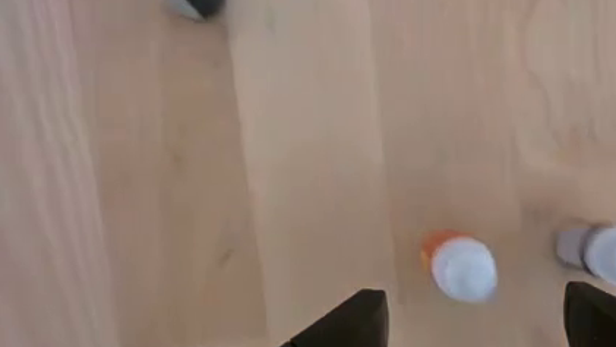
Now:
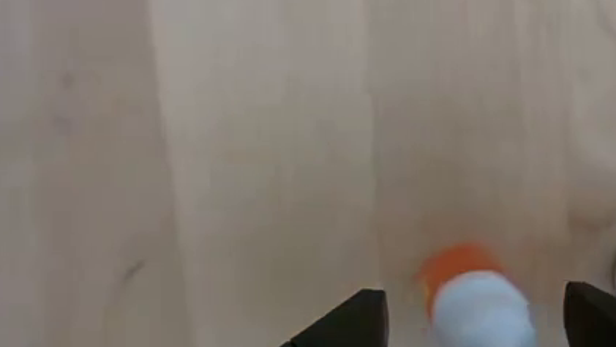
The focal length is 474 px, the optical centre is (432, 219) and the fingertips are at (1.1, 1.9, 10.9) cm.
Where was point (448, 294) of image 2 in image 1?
[440, 252]
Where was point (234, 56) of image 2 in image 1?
[292, 114]
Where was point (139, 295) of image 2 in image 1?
[229, 273]
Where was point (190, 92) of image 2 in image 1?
[262, 140]
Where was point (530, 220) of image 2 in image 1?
[493, 210]
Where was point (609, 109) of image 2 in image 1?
[541, 136]
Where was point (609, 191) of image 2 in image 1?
[546, 188]
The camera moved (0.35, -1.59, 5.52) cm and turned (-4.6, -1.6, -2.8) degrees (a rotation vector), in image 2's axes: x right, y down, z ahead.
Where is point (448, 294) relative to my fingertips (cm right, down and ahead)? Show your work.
Same point in image 1: (440, 252)
Lens distortion: small
With the camera's turn undone = (440, 252) rotated by (4.6, 1.6, 2.8) degrees = (453, 215)
Shift in y = 215 - 294 = -79 px
Pixels from centre = 215 - 219 = -4 px
Depth = (focal length · move down - pixels from centre · move ahead) / shift = (474 · (-1.59) - (-4) · 5.52) / (-79) = (-753.66 - (-22.08)) / (-79) = -731.58 / (-79) = 9.3 cm
Right of the camera = (x - centre x) · depth / focal length = (448 - 432) · 9.3 / 474 = 0.3 cm
Down from the camera = (y - centre y) · depth / focal length = (294 - 219) · 9.3 / 474 = 1.5 cm
From the fingertips = (right, down, depth) - fingertips = (0.3, 1.5, 9.3) - (1.1, 1.9, 10.9) = (-0.8, -0.4, -1.6) cm
If I closed now, would that point be between the fingertips? yes
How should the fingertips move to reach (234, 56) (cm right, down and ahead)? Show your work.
Same point in image 1: (292, 114)
Lens distortion: small
With the camera's turn undone = (292, 114) rotated by (4.6, 1.6, 2.8) degrees = (310, 68)
Shift in x = 310 - 234 = 76 px
Pixels from centre = 310 - 432 = -122 px
Depth = (focal length · move right - pixels from centre · move ahead) / shift = (474 · 0.35 - (-122) · 5.52) / 76 = (165.9 - (-673.44)) / 76 = 839.34 / 76 = 11.0 cm
Right of the camera = (x - centre x) · depth / focal length = (234 - 432) · 11.0 / 474 = -4.6 cm
Down from the camera = (y - centre y) · depth / focal length = (56 - 219) · 11.0 / 474 = -3.8 cm
From the fingertips = (right, down, depth) - fingertips = (-4.6, -3.8, 11.0) - (1.1, 1.9, 10.9) = (-5.7, -5.7, 0.1) cm
If I closed now, would that point be between the fingertips? no
